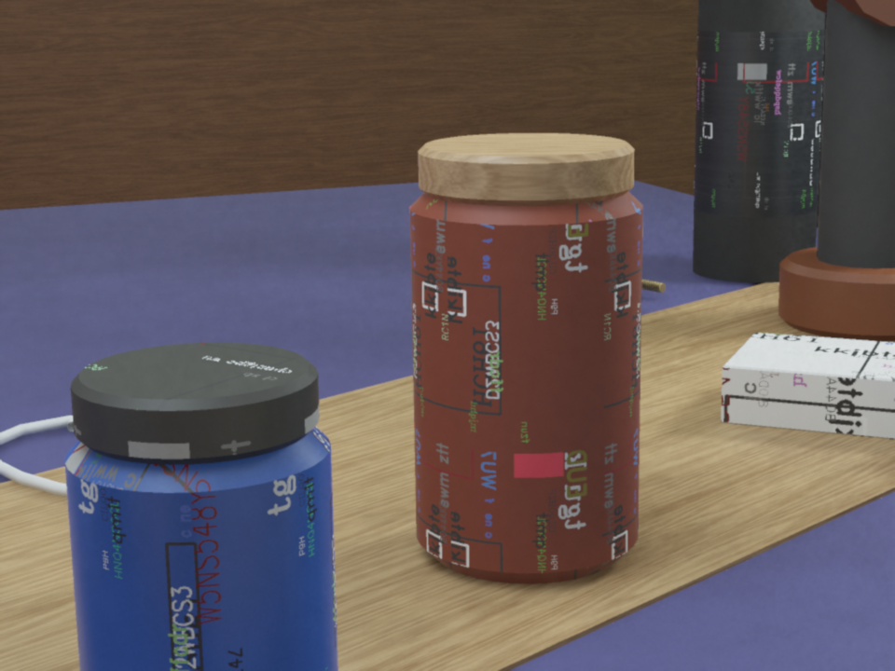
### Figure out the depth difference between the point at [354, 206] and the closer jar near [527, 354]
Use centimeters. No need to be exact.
Approximately 82 cm

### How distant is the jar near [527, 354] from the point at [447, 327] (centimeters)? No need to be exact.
Approximately 3 cm

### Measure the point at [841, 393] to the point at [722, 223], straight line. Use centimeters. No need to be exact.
Approximately 33 cm

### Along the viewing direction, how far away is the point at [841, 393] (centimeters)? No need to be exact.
Approximately 66 cm

